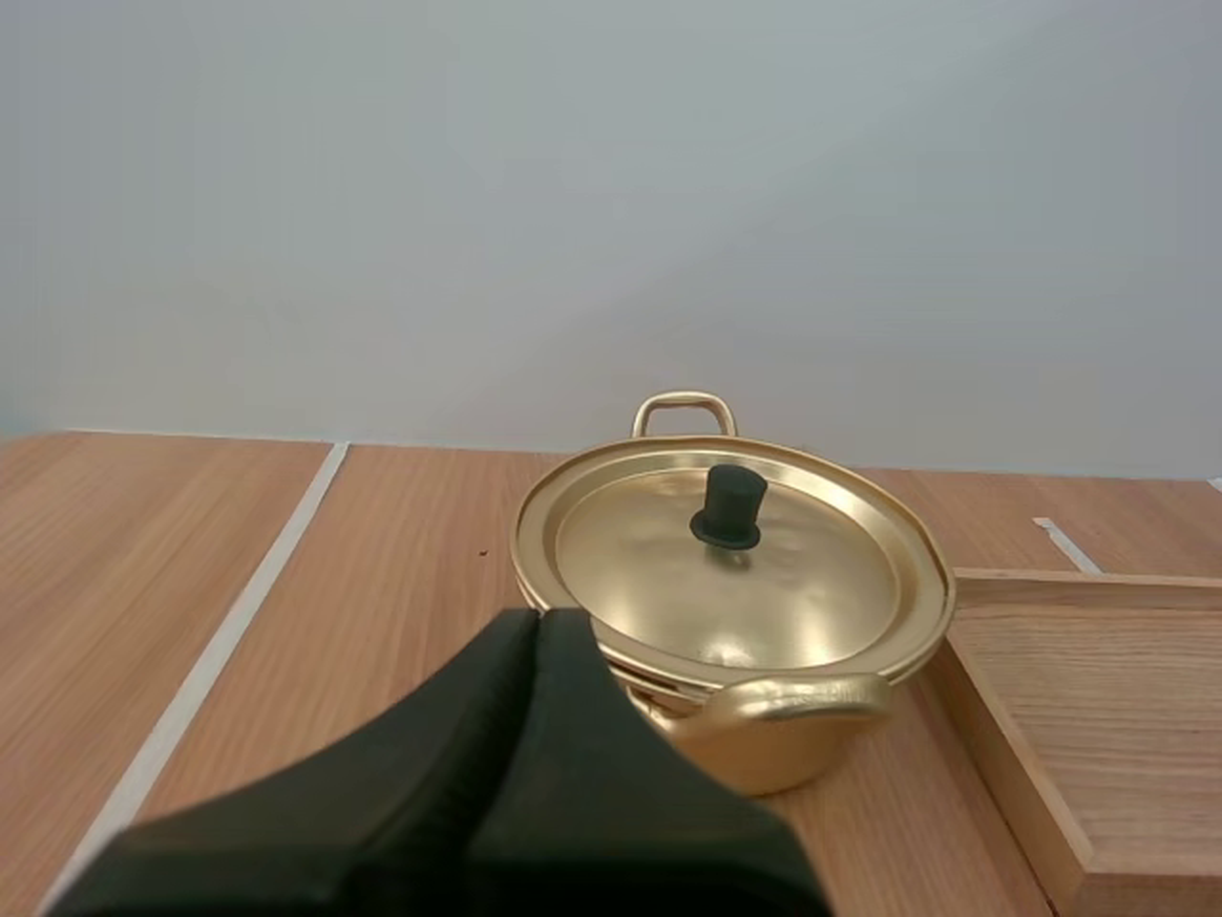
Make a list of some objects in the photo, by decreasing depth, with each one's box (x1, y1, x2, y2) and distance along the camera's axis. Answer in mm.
wooden tray: [930, 569, 1222, 917]; 313 mm
gold metal pot: [512, 392, 955, 795]; 255 mm

